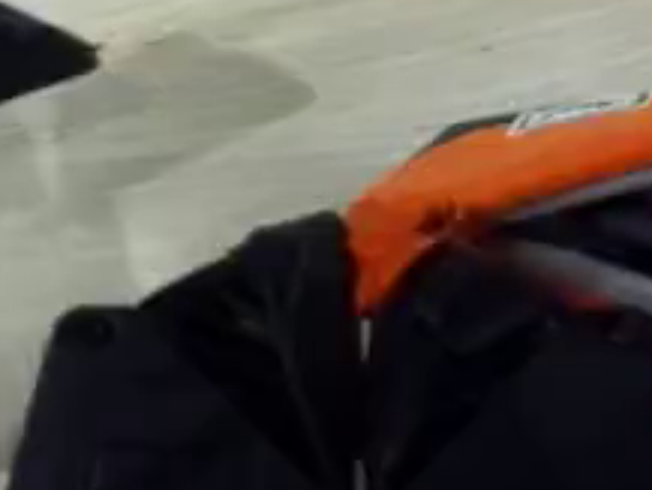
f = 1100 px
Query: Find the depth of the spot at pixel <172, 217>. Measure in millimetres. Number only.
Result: 375
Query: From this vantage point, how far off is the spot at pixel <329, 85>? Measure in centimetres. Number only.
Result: 35.6
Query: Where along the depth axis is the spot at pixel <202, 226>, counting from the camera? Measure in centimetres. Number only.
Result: 37.0
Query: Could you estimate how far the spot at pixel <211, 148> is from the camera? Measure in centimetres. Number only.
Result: 37.1
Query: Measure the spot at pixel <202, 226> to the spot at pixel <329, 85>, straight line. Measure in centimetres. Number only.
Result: 6.4
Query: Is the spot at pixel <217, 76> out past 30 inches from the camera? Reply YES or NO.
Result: NO
